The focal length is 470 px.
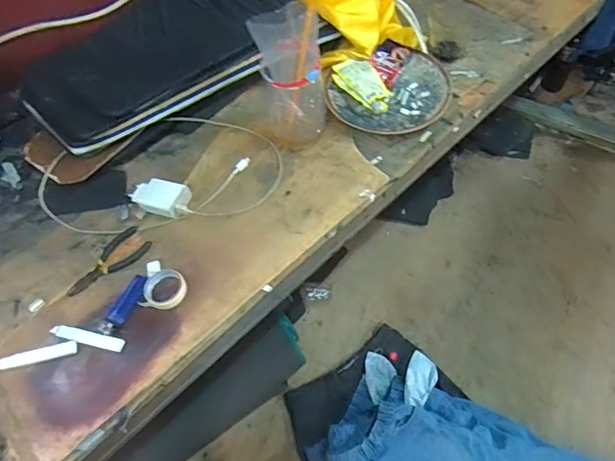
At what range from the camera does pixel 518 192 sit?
1.526 metres

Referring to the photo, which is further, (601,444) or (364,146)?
(601,444)

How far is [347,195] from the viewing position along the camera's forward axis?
67.2 cm

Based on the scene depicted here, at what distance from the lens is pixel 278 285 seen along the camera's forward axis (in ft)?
2.128

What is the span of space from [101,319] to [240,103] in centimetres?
40.2

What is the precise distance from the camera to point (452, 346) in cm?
134.8

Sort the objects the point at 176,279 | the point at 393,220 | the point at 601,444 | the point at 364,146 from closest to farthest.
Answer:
the point at 176,279 < the point at 364,146 < the point at 601,444 < the point at 393,220

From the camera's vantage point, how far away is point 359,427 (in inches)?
46.65

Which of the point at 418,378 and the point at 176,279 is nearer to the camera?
the point at 176,279

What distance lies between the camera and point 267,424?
1.277 metres

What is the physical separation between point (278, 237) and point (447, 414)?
0.798 meters

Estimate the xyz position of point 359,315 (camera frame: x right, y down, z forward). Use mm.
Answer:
(156, 248, 1372)

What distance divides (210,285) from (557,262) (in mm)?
1219

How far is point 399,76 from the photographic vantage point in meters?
0.770

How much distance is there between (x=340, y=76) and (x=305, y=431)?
0.929 m

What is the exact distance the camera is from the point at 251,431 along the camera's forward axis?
4.182 feet

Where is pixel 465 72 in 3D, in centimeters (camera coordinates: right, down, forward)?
(27.6, -27.7, 78.6)

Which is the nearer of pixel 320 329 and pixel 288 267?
pixel 288 267

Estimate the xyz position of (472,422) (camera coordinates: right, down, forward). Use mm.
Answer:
(418, 480, 1172)

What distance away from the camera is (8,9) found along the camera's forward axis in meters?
0.953

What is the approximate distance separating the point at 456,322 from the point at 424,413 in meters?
0.318

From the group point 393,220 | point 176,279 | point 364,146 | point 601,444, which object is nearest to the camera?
point 176,279

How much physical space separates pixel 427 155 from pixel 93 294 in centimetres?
51.2
